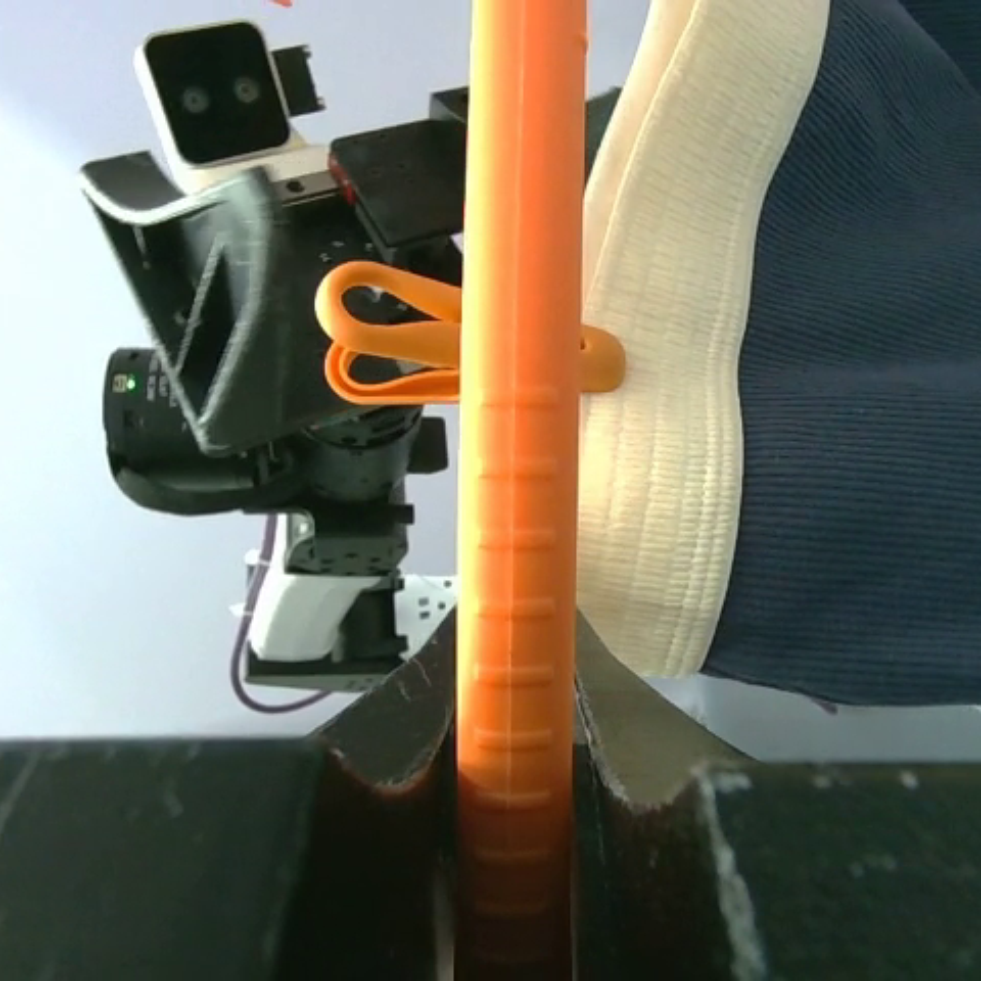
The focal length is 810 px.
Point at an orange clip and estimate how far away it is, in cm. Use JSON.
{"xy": [422, 342], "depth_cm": 13.6}
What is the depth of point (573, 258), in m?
0.072
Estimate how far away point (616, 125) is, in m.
0.170
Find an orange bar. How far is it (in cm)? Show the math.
Pixel: (522, 311)
Edges: (460, 487), (576, 489)
Size in the image = sqrt((576 - 460)^2 + (489 - 487)^2) = 116 px
Real size: about 1.0 cm
Depth = focal length * real size / size in the image = 810 * 1.0 / 116 = 7.0 cm
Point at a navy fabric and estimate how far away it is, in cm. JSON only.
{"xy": [953, 530], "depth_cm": 16.7}
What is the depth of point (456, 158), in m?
0.279
